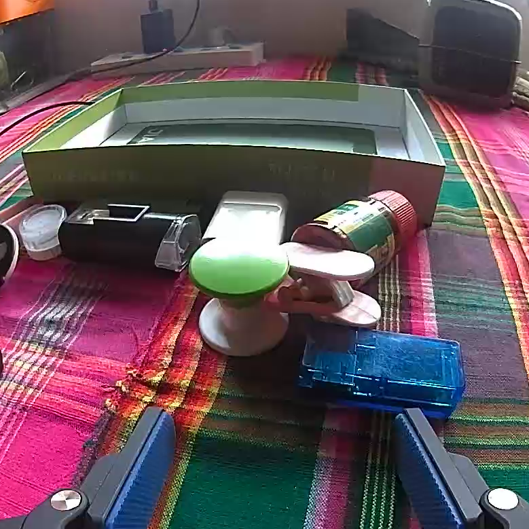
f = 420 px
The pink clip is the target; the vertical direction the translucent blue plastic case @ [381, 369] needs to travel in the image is up.
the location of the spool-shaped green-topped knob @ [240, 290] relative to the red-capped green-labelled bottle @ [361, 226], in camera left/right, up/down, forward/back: 43 mm left, 26 mm down and 26 mm back
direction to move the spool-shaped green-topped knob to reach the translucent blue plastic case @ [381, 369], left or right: right
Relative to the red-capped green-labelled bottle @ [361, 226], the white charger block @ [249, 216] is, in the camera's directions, 44 mm left, 9 mm up and 24 mm forward.
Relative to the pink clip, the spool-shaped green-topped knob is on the left in the image.
